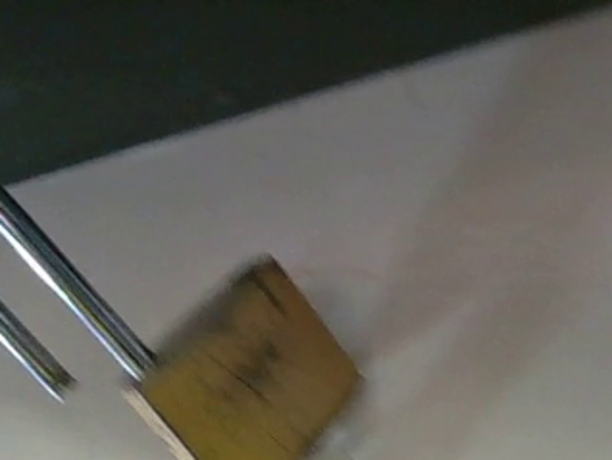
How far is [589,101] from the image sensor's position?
120mm

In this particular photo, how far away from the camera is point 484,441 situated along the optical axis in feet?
0.38

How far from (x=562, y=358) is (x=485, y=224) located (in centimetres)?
2.4

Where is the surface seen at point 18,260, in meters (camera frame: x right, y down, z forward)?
(-0.058, 0.006, 0.148)

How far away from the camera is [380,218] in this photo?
0.13m

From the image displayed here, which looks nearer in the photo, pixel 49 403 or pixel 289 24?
pixel 289 24

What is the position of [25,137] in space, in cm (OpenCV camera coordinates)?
(-4.8, -1.6, 13.0)

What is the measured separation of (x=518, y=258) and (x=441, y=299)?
1.3 cm

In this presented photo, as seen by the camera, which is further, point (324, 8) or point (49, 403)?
point (49, 403)

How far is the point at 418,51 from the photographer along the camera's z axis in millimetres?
125

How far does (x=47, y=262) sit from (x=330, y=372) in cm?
4.5

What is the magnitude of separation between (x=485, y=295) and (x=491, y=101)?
0.102 feet

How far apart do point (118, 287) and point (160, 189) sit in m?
0.02

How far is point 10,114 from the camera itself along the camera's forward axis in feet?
0.40

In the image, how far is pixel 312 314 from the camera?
0.375 feet

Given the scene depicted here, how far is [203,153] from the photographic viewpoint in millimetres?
139

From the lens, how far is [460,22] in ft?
0.39

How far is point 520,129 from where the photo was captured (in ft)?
0.40

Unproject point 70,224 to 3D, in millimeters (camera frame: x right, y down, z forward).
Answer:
(-46, -1, 146)

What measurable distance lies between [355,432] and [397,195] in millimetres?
39
